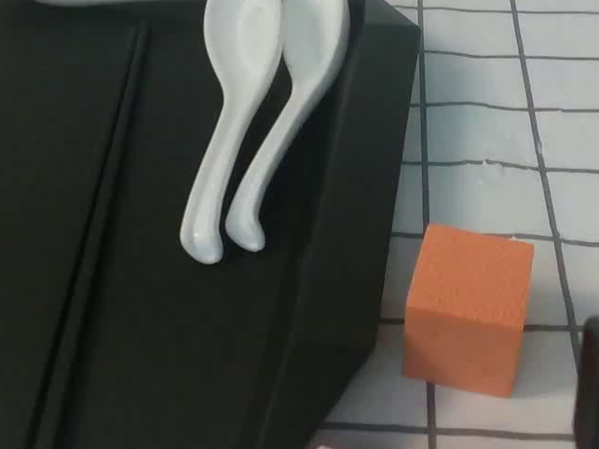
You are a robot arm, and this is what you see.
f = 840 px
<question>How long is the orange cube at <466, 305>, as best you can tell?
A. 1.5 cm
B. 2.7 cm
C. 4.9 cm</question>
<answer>C</answer>
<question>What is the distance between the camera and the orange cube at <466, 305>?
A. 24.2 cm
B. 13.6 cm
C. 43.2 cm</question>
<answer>A</answer>
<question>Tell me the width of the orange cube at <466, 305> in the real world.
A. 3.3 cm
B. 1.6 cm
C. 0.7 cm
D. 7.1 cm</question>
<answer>A</answer>
